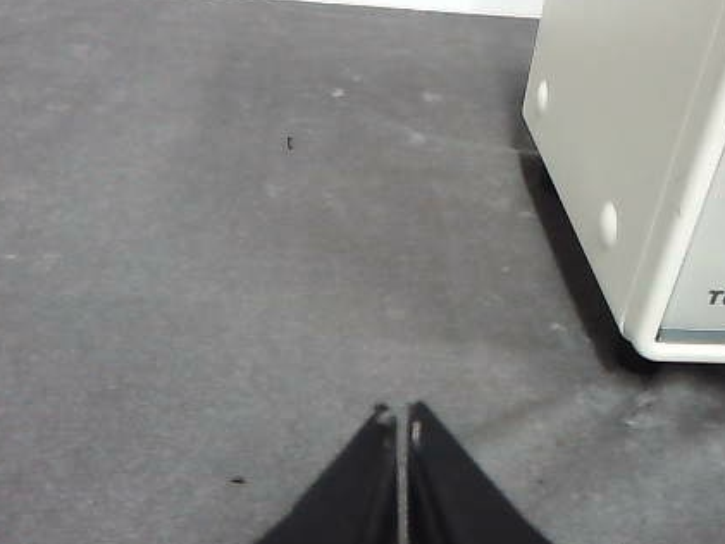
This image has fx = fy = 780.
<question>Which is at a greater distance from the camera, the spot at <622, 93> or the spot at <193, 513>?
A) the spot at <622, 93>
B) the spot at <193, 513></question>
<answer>A</answer>
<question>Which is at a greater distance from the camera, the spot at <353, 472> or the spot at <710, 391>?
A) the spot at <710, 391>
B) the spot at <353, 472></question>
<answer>A</answer>
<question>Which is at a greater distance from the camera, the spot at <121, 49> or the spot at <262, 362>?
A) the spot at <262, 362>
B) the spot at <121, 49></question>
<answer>B</answer>
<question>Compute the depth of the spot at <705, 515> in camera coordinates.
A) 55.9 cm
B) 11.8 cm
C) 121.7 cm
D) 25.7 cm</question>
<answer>D</answer>
